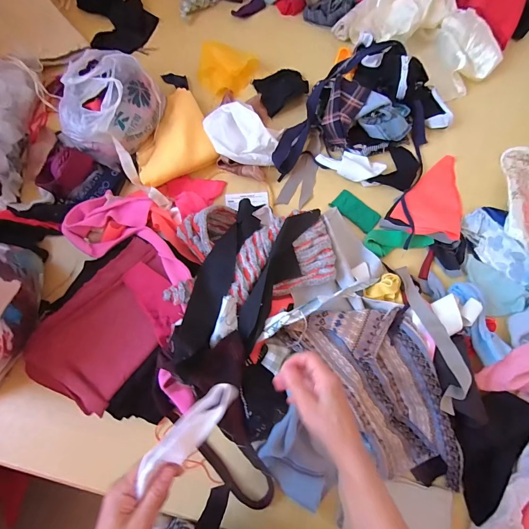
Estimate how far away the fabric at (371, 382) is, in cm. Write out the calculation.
Opposite edges: (323, 312), (459, 491)
Real span: about 37.6 cm
Span in pixels = sqrt((459 - 323)^2 + (491 - 312)^2) = 225 px
Focal length: about 300 px
Distance from the camera = focal length * real span / span in pixels = 300 * 37.6 / 225 = 50.1 cm
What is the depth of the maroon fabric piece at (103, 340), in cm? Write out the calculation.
Opposite edges: (130, 238), (129, 417)
Real span: about 30.7 cm
Span in pixels = sqrt((130 - 129)^2 + (417 - 238)^2) = 179 px
Distance from the camera = focal length * real span / span in pixels = 300 * 30.7 / 179 = 51.5 cm
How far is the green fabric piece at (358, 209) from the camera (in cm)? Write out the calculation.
Opposite edges: (336, 196), (375, 227)
Real span: about 10.8 cm
Span in pixels = sqrt((375 - 336)^2 + (227 - 196)^2) = 50 px
Distance from the camera = focal length * real span / span in pixels = 300 * 10.8 / 50 = 64.8 cm
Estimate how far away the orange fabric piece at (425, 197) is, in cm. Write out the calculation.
Opposite edges: (451, 155), (451, 240)
Real span: about 18.4 cm
Span in pixels = 240 - 155 = 85 px
Distance from the camera = focal length * real span / span in pixels = 300 * 18.4 / 85 = 64.9 cm
